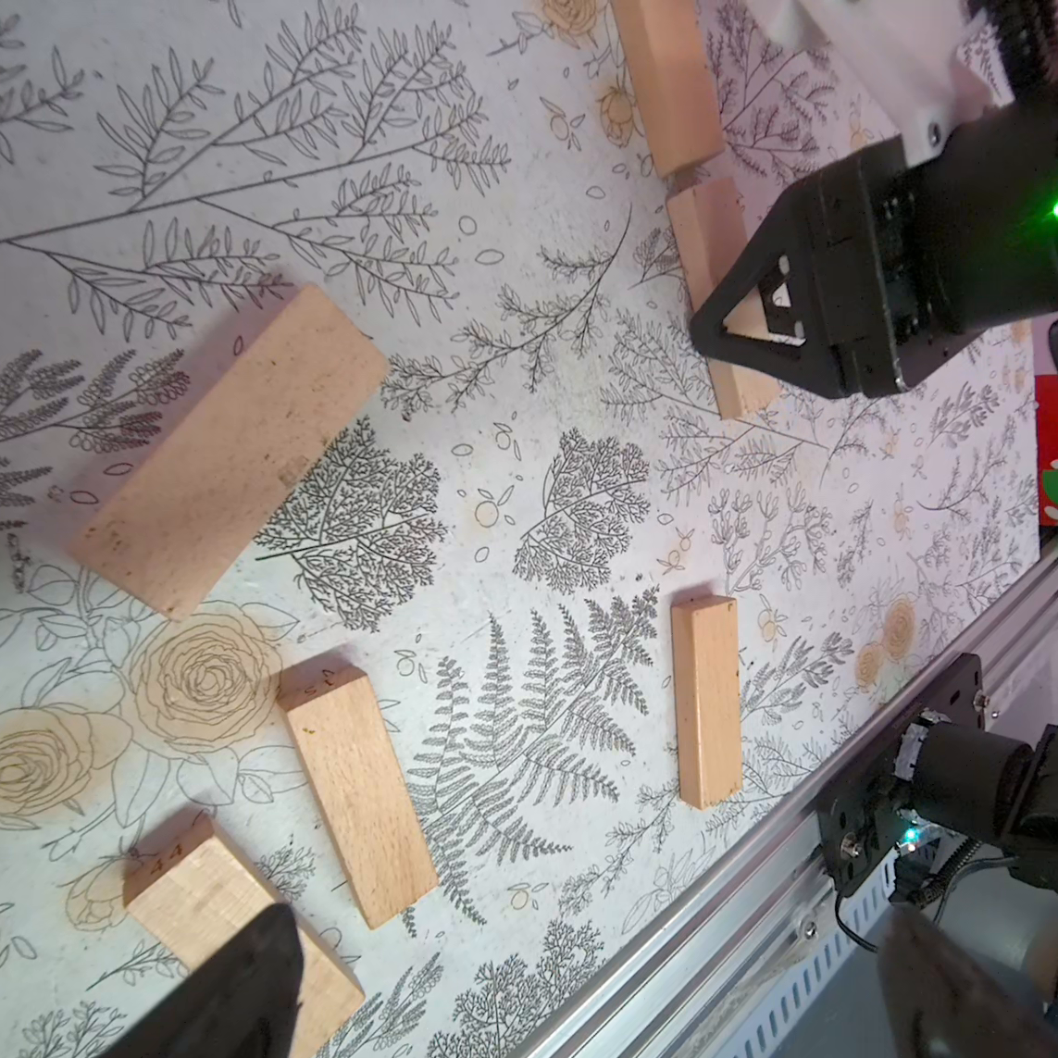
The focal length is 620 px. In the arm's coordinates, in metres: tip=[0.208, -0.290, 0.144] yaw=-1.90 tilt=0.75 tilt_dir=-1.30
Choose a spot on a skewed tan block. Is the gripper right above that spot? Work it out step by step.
Skewed tan block: pixel (171, 529)
Spot straight below the gripper: (360, 731)
Offset right in the picture ≈ -0.045 m
Offset up in the picture ≈ 0.058 m
Picture right, in the arm's axes = (cos(yaw), sin(yaw)) = (cos(-1.90), sin(-1.90)) = (-0.323, -0.946)
Picture up, in the arm's axes = (-sin(yaw), cos(yaw)) = (0.946, -0.323)
Move = offset right × picture right + offset up × picture up = -0.045 × (-0.323, -0.946) + 0.058 × (0.946, -0.323) = (0.069, 0.024) m
Goal = tip + move = (0.208, -0.290) + (0.069, 0.024) = (0.277, -0.266) m
Length of the move = √(0.069² + 0.024²) = 0.073 m
Lined up (within 0.02 m)? 0.073 ≥ 0.02, so no
